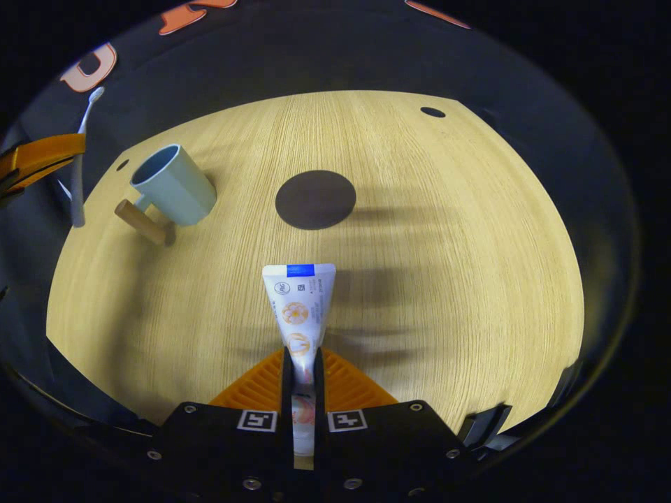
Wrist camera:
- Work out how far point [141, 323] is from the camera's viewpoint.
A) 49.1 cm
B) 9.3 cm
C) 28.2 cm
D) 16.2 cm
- D) 16.2 cm
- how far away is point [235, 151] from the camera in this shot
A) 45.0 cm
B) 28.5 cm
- B) 28.5 cm
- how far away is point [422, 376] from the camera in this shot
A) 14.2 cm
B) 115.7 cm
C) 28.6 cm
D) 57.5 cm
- A) 14.2 cm
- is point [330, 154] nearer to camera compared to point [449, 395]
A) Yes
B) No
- B) No
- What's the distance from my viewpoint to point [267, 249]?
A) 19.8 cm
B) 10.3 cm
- A) 19.8 cm
